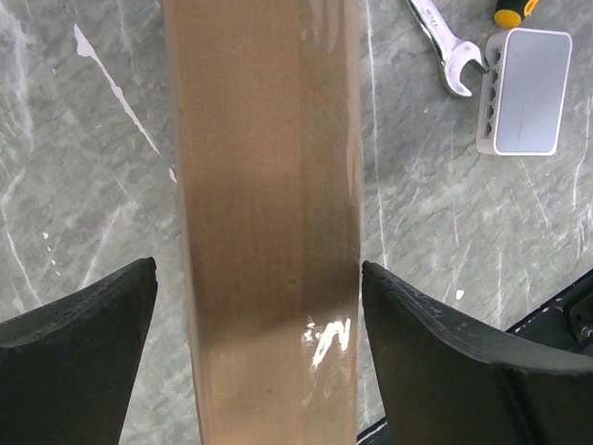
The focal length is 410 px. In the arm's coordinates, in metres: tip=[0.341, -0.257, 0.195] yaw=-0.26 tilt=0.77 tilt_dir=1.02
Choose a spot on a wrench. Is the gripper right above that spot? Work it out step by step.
Wrench: pixel (458, 52)
Where the gripper would land: (257, 268)
Gap right in the picture ≈ 0.208 m
Gap up in the picture ≈ 0.127 m
Picture right, in the arm's axes = (cos(yaw), sin(yaw)) = (cos(-0.26), sin(-0.26)) = (0.966, -0.257)
Picture up, in the arm's axes = (-sin(yaw), cos(yaw)) = (0.257, 0.966)
Move = gap right × picture right + gap up × picture up = 0.208 × (0.966, -0.257) + 0.127 × (0.257, 0.966) = (0.234, 0.069) m
New position = tip + move = (0.341, -0.257) + (0.234, 0.069) = (0.575, -0.188) m
Length of the move = √(0.234² + 0.069²) = 0.244 m
Lined up (within 0.02 m)? 0.244 ≥ 0.02, so no
